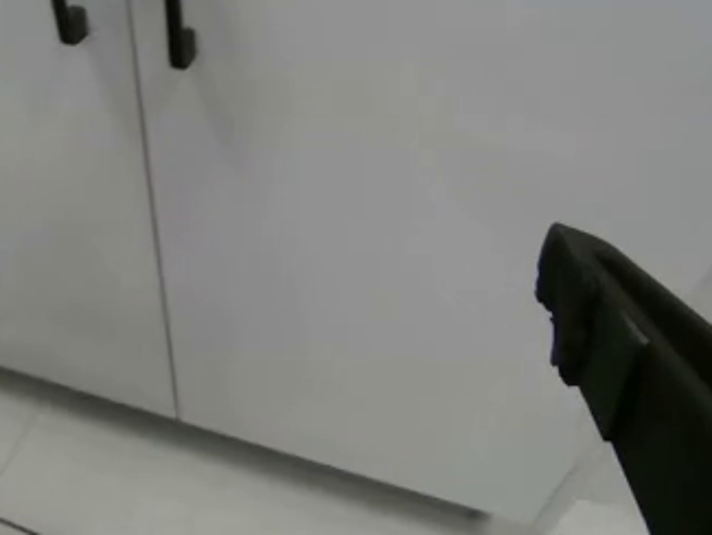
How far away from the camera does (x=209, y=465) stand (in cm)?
86.9

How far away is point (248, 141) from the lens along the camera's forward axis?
0.487 m

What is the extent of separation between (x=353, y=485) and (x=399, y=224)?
46.9cm

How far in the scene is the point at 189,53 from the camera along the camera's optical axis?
1.432 ft

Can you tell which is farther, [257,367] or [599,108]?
[257,367]

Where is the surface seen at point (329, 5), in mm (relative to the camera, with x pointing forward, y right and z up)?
(405, -16, 147)

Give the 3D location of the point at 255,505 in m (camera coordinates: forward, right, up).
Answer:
(0.847, -0.122, -0.283)

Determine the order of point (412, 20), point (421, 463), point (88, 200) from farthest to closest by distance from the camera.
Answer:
point (421, 463) > point (88, 200) > point (412, 20)

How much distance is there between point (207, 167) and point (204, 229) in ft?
0.210

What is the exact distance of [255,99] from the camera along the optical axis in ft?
1.511

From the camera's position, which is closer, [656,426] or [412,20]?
[656,426]

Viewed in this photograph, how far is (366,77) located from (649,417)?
356mm

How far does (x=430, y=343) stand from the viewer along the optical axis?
0.586 metres

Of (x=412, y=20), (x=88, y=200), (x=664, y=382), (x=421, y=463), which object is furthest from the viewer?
(x=421, y=463)

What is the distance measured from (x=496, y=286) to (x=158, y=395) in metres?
0.417

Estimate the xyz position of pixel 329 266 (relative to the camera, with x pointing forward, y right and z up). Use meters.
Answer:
(0.556, -0.023, 0.001)

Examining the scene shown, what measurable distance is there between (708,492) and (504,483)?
644mm

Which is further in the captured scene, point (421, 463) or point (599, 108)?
point (421, 463)

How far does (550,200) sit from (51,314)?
50.6 cm

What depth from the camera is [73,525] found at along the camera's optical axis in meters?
0.809

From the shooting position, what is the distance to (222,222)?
1.803ft

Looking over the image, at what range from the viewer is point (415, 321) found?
57.4 centimetres

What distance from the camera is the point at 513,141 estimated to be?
44.0 cm
